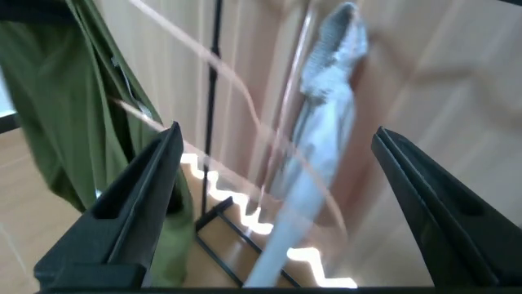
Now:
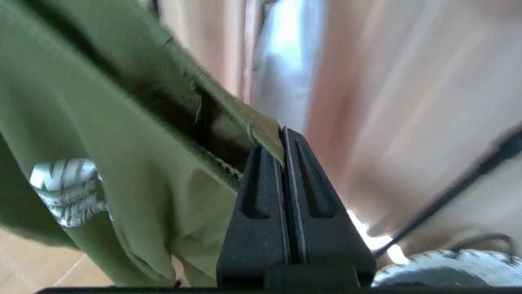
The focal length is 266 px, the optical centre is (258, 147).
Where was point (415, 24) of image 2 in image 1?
[428, 126]
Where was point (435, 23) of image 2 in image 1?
[446, 128]
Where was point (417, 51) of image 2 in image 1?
[429, 147]
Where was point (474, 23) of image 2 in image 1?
[478, 134]
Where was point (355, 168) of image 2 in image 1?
[365, 238]
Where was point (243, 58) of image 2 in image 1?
[276, 122]
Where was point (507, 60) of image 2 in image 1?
[508, 169]
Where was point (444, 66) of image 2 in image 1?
[452, 163]
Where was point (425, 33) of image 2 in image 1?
[436, 134]
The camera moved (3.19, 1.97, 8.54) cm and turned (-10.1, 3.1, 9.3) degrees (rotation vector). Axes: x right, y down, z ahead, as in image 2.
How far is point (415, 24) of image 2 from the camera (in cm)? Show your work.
In image 1: (428, 126)
Lens distortion: small
Corrected for the turn = (428, 126) rotated by (10.1, -3.1, -9.3) degrees = (405, 53)
Parallax in y = 53 - 24 = 29 px
Pixels from centre = 53 - 147 = -94 px
Depth = (focal length × move down - pixels from centre × move ahead) / parallax = (266 × 1.97 - (-94) × 8.54) / 29 = (524.02 - (-802.76)) / 29 = 1326.78 / 29 = 45.8 cm
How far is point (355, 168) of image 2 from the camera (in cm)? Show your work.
In image 1: (365, 238)
Lens distortion: small
Corrected for the turn = (365, 238) rotated by (10.1, -3.1, -9.3) degrees = (354, 171)
Parallax in y = 171 - 168 = 3 px, too small to triangulate
Estimated depth ≈ 83.1 cm
